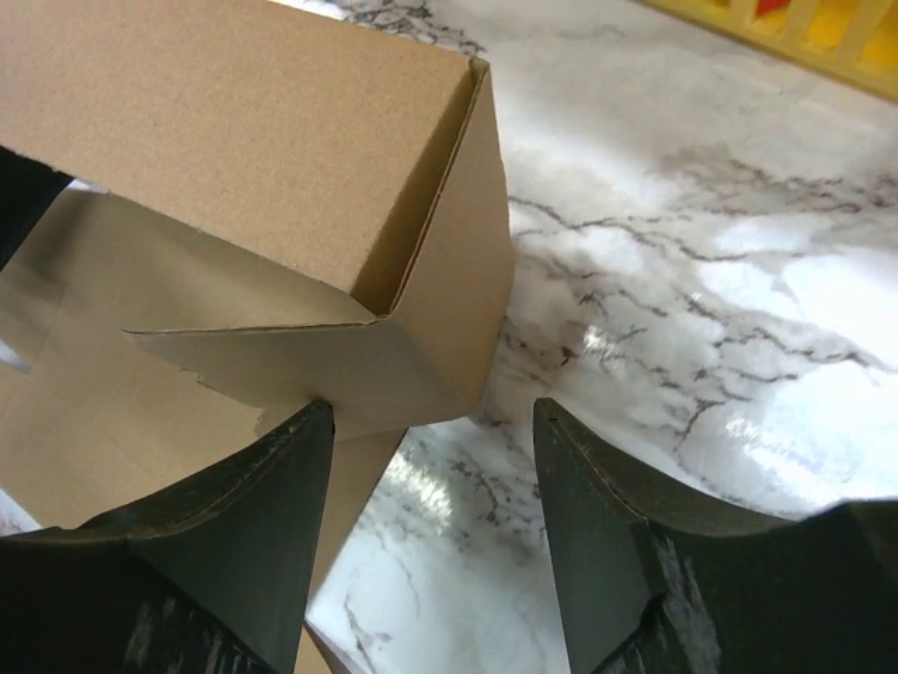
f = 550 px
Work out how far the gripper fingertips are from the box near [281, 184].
0.074 m in a straight line.

